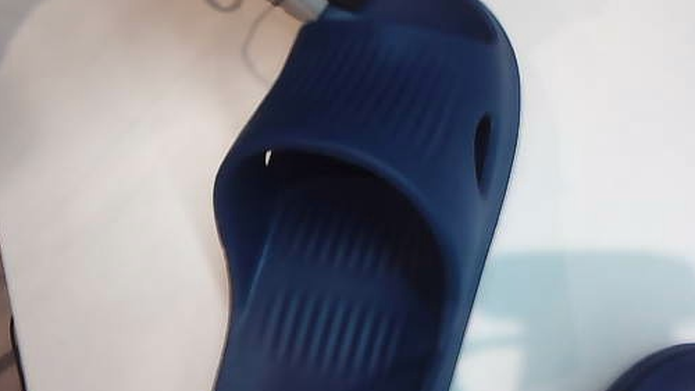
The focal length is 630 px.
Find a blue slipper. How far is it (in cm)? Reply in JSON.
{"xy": [350, 196], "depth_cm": 28.4}
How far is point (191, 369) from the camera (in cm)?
29.3
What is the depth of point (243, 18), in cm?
39.8
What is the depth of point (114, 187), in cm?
35.7
